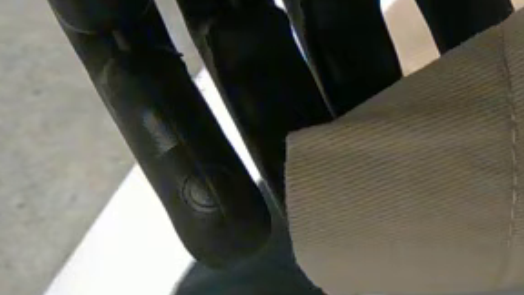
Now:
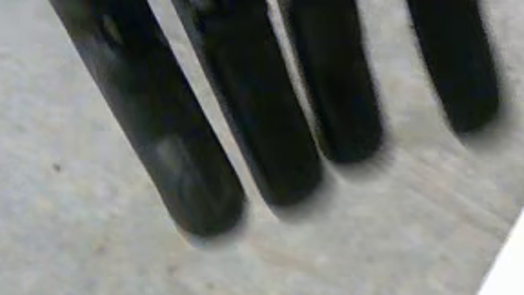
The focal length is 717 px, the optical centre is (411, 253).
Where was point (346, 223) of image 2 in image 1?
[12, 49]
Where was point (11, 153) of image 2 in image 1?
out of view
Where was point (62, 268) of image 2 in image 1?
out of view
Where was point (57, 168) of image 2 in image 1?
out of view
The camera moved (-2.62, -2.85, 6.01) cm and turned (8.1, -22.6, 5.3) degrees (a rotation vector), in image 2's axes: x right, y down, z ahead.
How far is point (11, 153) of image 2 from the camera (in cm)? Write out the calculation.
In image 1: out of view, so can't triangulate
Estimated depth: about 50.4 cm
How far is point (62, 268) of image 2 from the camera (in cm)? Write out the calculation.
In image 1: out of view, so can't triangulate
Estimated depth: about 50.7 cm
